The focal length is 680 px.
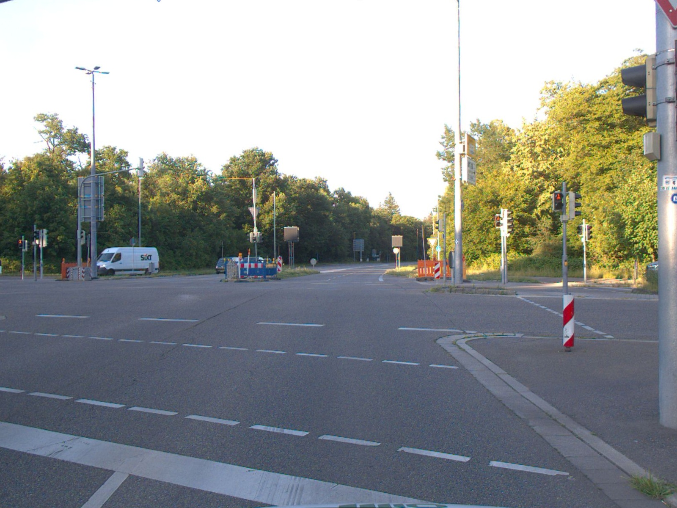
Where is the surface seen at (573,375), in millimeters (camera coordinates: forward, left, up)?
(8252, -2864, -1407)

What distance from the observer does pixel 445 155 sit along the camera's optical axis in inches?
3120

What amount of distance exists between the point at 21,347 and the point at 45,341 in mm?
686

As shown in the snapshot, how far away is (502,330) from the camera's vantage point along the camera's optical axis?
41.7ft

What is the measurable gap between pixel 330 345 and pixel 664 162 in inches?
247

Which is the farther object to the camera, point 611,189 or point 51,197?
point 51,197

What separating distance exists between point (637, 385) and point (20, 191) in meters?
78.1

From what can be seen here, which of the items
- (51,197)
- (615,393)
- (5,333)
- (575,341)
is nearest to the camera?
(615,393)

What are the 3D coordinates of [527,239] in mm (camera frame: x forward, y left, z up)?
(59453, -16546, 1185)

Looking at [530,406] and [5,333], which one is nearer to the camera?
[530,406]

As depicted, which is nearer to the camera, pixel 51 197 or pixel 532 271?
pixel 532 271

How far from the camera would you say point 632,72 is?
6.31m

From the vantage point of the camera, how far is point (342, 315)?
616 inches

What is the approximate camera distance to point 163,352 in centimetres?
1033

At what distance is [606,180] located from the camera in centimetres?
4925

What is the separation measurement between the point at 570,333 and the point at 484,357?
129 inches

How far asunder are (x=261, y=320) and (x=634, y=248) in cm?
3464

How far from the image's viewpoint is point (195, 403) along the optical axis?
693 cm

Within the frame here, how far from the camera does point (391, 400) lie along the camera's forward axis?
22.8ft

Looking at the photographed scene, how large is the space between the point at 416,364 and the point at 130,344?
4.90 m

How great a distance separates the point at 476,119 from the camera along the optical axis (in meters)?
77.6

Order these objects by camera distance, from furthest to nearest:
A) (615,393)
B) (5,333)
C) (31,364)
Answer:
(5,333), (31,364), (615,393)

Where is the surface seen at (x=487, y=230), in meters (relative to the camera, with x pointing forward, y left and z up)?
(60.83, -13.33, 1.98)
